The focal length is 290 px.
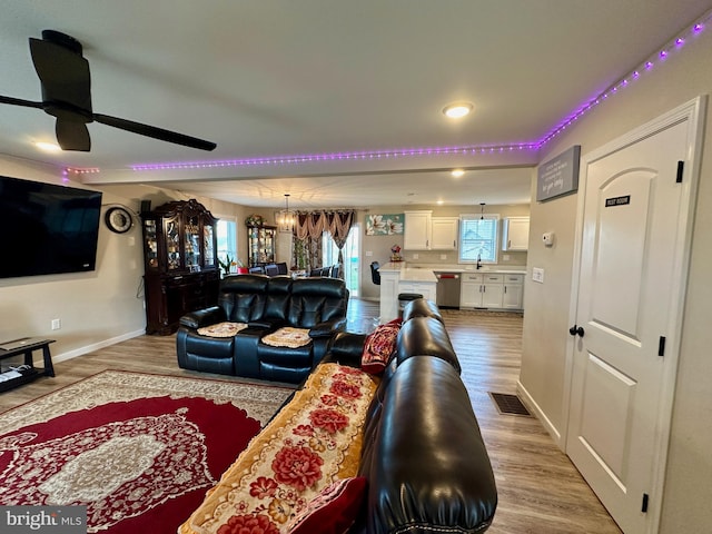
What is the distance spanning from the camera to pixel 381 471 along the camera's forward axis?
2.33ft

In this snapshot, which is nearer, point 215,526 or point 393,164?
point 215,526

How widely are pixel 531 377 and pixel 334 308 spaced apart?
7.12 ft

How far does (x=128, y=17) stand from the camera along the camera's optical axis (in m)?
1.19

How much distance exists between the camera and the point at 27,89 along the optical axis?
1.79 m

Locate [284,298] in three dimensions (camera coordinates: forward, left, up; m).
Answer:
(3.73, 0.94, -0.41)

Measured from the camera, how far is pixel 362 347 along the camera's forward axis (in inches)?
93.7

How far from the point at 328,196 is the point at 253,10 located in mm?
4607

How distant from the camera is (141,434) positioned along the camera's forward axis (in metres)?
2.18

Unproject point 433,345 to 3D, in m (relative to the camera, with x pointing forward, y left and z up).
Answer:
(1.52, -0.41, -0.42)

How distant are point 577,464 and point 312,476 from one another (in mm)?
1882

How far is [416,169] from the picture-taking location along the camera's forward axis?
2982 millimetres

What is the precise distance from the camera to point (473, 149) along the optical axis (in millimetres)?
2822

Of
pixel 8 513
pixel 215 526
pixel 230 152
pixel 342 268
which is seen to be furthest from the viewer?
pixel 342 268

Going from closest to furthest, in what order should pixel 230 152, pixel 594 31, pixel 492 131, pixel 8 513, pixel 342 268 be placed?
pixel 594 31
pixel 8 513
pixel 492 131
pixel 230 152
pixel 342 268

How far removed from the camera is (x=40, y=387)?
2898 millimetres

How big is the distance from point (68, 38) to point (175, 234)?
3.79 meters

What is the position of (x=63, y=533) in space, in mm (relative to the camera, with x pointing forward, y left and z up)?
(1487, 1517, -1384)

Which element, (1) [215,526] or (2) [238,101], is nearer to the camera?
(1) [215,526]

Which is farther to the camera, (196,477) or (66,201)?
(66,201)

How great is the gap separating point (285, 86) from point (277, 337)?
7.85 feet

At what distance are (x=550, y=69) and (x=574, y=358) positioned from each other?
5.98 feet

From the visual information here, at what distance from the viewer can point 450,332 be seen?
16.0 ft
